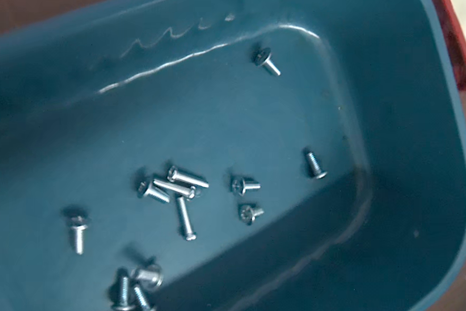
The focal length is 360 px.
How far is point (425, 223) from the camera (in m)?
0.196
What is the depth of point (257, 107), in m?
0.205
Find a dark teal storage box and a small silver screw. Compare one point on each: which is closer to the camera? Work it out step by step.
Dark teal storage box: pixel (27, 127), depth ≈ 16.6 cm
Small silver screw: pixel (181, 200), depth ≈ 19.1 cm
Comparison: 16.6 < 19.1
Answer: dark teal storage box
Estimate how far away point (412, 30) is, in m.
0.167
